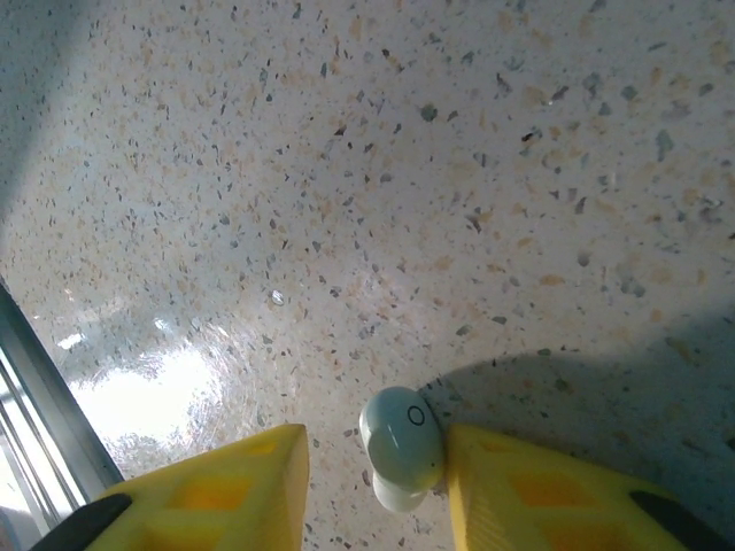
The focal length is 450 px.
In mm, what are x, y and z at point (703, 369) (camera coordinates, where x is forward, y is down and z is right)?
(69, 14, 52)

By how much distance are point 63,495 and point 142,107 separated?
212mm

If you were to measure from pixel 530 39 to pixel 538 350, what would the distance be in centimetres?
5.6

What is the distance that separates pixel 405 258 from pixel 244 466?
0.052 m

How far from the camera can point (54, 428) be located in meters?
0.238

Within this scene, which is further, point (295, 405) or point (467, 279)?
point (295, 405)

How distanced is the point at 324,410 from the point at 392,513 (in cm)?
3.0

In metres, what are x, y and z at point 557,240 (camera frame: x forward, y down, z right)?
(0.079, -0.007, 0.033)

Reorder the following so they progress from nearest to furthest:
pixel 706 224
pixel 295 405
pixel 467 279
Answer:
pixel 706 224 < pixel 467 279 < pixel 295 405

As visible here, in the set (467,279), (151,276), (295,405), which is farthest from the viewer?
(151,276)

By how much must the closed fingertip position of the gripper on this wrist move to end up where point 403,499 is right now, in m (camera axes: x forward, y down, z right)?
(0.003, 0.013, 0.006)

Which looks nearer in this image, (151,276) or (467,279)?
(467,279)

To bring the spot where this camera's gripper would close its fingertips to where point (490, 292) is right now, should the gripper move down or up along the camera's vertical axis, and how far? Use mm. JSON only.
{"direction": "up", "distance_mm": 32}

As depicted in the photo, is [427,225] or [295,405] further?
[295,405]

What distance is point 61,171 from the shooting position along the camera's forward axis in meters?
0.196

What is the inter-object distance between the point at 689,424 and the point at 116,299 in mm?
187

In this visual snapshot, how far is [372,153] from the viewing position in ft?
0.328

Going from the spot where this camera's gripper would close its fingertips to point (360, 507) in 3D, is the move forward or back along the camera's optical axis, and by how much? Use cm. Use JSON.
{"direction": "forward", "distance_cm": 2.1}

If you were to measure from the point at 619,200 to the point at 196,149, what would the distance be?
11.7 cm

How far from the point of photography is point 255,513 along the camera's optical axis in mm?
59

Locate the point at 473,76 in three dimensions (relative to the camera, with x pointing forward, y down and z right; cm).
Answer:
(8.5, -3.9, 2.0)

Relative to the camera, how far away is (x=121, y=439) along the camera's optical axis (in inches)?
7.50

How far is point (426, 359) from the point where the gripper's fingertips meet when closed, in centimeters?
2.1

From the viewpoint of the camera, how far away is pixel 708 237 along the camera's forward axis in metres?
0.067

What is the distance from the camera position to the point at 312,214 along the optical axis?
0.112m

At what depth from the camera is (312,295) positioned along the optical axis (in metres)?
0.115

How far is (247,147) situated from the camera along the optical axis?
0.406 ft
